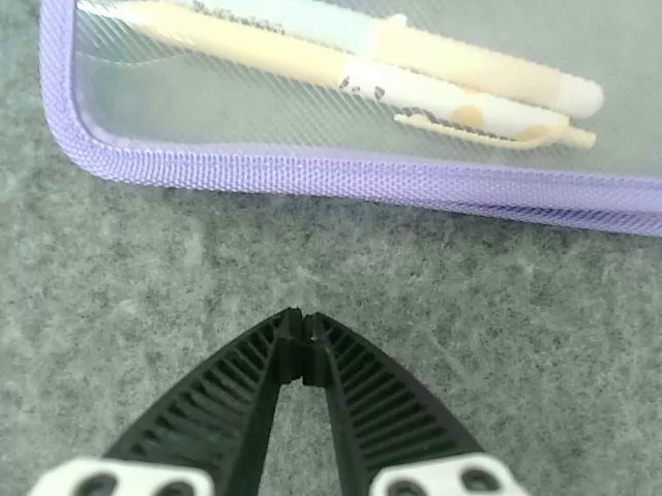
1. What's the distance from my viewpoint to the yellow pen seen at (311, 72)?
It's roughly 0.142 m from the lens.
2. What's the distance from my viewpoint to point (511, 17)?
It's roughly 0.143 m from the lens.
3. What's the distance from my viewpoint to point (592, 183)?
It's roughly 0.133 m from the lens.
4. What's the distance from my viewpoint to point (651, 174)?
It's roughly 0.142 m from the lens.
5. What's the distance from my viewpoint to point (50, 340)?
It's roughly 0.139 m from the lens.
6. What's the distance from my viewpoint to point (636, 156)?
It's roughly 0.142 m from the lens.
